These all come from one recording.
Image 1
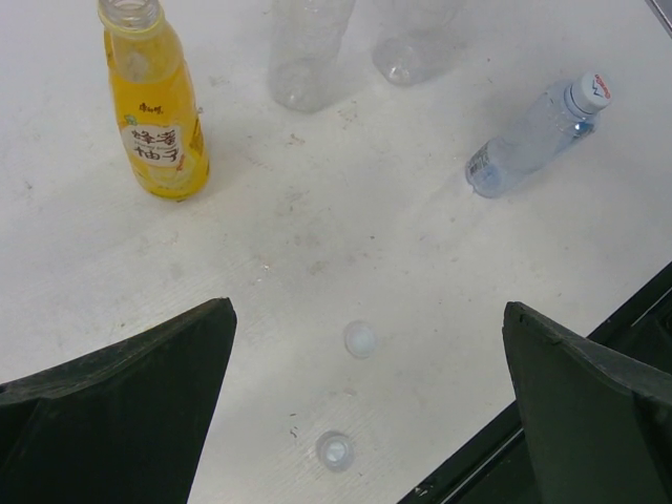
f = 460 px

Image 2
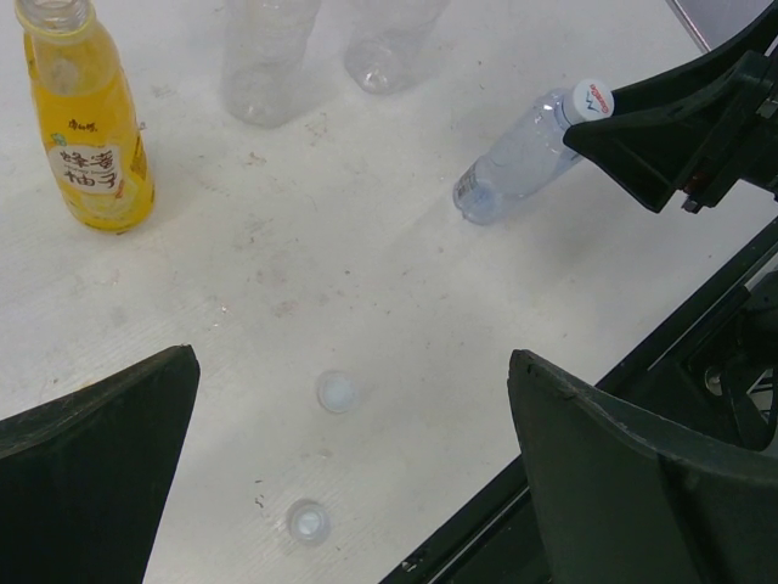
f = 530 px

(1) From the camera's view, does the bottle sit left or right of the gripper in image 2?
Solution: left
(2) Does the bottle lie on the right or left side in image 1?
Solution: left
